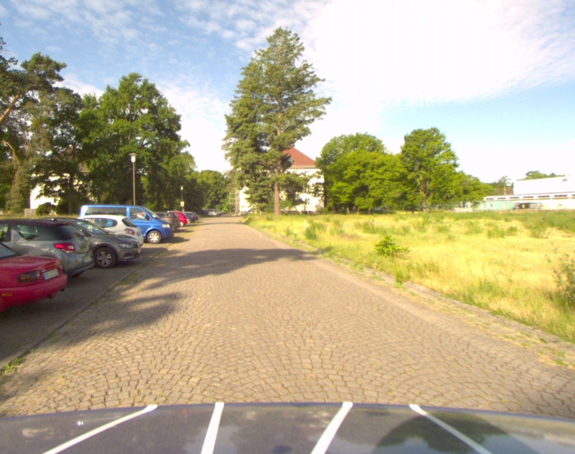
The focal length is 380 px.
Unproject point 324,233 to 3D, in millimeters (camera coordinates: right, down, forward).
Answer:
(1743, 332, 20638)

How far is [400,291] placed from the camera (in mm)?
8298

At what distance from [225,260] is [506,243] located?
39.1ft

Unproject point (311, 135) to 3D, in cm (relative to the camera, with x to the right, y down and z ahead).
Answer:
(317, -1363, 5760)

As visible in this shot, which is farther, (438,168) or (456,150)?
(456,150)

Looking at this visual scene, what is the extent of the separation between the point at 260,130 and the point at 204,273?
49.8m

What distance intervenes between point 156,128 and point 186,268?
206 ft

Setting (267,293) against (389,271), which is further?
(389,271)

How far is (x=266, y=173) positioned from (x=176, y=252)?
4696 centimetres

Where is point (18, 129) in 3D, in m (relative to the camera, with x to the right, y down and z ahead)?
(-30.58, -11.04, 38.07)

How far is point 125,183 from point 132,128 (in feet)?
30.8

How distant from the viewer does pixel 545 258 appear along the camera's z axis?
13.0 meters

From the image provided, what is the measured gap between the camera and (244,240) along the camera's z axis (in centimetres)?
2075

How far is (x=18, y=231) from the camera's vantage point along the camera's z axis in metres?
7.10

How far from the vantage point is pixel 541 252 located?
47.5 feet

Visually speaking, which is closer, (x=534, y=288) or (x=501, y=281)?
(x=534, y=288)

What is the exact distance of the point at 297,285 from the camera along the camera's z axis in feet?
28.4

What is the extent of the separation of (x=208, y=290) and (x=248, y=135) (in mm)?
53737

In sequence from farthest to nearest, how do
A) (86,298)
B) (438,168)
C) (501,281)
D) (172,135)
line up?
1. (172,135)
2. (438,168)
3. (501,281)
4. (86,298)

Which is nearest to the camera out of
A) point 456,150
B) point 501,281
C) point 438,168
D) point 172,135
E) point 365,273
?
point 501,281

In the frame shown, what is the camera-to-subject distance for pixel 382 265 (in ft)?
33.5

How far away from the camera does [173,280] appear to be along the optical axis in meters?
8.94

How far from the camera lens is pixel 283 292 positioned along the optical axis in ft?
25.7
